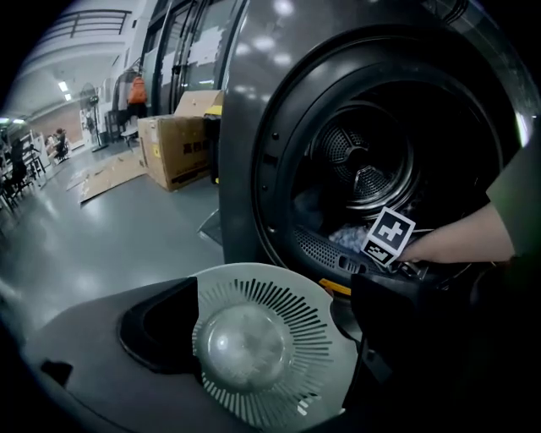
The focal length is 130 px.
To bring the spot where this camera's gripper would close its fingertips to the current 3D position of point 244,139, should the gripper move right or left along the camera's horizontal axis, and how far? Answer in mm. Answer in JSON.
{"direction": "left", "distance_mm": 45}

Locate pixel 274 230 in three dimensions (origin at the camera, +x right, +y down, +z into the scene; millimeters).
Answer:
(0, 25, 221)

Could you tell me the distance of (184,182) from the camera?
0.813 meters

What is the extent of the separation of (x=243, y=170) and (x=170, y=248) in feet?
1.833

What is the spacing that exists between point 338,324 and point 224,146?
38.3 centimetres

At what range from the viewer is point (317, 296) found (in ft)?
0.751

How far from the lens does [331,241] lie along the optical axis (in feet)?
0.873

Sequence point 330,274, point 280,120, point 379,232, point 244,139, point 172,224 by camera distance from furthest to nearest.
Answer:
point 172,224
point 330,274
point 379,232
point 244,139
point 280,120

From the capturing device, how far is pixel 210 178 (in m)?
0.978

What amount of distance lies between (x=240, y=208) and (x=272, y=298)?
0.265m

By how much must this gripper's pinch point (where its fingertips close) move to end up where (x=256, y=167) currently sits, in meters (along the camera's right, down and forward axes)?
(-0.032, -0.118, 0.054)

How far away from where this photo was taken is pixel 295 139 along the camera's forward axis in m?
0.131

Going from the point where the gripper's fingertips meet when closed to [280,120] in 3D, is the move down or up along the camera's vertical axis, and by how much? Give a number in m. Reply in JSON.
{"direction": "up", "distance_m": 0.159}

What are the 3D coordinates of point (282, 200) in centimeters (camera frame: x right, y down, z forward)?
(1.2, -2.3, 18.1)

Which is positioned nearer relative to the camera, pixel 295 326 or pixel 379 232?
pixel 379 232

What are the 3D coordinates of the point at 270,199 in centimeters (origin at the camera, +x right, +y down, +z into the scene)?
(-0.5, -2.5, 18.8)

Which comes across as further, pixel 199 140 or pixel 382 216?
pixel 199 140

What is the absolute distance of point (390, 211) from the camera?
0.597ft

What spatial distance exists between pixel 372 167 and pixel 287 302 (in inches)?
24.07

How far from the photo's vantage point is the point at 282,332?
1.109 ft

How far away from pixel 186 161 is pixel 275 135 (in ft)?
3.003

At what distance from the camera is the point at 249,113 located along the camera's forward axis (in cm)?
12.4

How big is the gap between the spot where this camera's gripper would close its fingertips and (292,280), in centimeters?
15.6

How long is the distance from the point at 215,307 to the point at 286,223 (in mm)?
336

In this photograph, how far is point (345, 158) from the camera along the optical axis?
0.490m

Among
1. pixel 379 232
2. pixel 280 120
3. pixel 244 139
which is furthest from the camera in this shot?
pixel 379 232

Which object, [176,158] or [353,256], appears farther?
[176,158]
